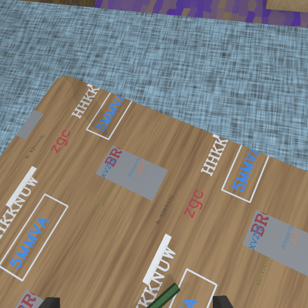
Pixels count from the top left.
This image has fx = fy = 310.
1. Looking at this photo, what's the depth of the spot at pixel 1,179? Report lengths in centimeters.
31.1
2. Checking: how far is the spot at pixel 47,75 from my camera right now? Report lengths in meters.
0.358
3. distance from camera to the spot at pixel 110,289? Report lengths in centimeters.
26.3
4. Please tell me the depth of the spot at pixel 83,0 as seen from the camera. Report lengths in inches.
55.9
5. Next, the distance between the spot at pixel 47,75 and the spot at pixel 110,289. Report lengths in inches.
9.6
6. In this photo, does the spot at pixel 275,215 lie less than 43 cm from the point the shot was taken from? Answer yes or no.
yes
